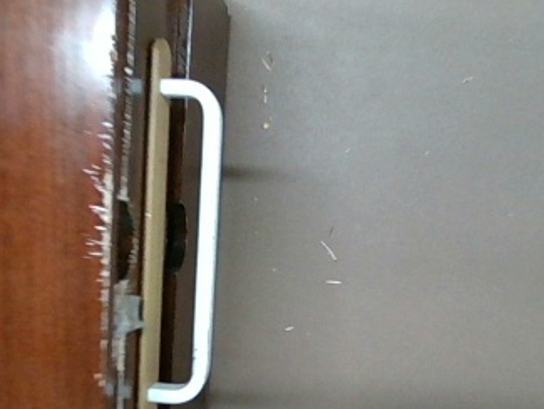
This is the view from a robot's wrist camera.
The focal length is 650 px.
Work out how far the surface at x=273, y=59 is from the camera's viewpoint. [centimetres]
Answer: 48.0 cm
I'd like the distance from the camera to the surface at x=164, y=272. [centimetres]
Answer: 34.9 cm
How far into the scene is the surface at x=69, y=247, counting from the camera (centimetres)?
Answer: 27.8 cm
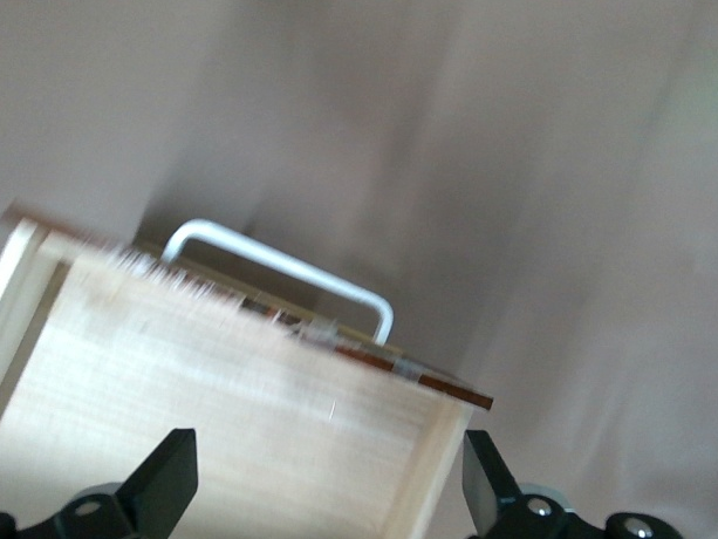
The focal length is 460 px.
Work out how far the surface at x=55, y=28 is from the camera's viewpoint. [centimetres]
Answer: 41.2 cm
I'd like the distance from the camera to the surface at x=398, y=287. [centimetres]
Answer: 48.2 cm
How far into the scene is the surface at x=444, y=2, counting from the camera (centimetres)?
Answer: 46.6 cm
